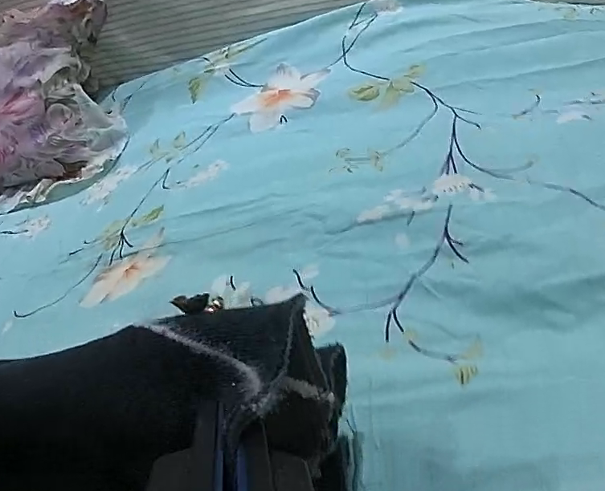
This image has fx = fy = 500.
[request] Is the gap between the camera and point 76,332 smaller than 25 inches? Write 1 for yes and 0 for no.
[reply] 1
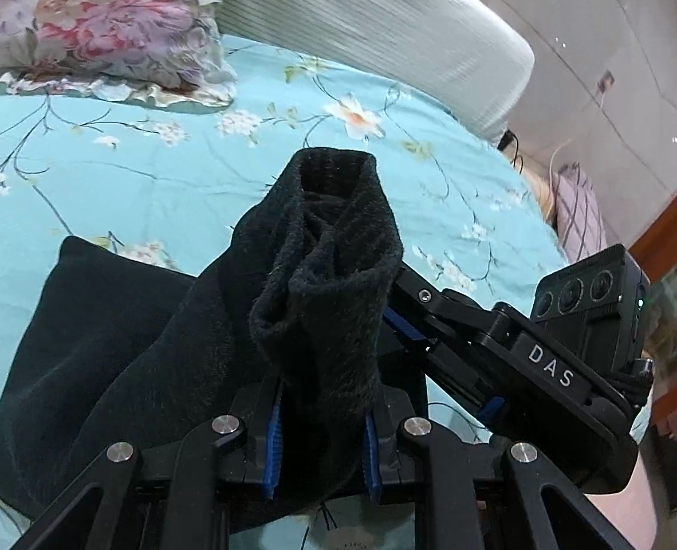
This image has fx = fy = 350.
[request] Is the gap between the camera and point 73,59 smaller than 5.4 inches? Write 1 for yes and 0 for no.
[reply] 0
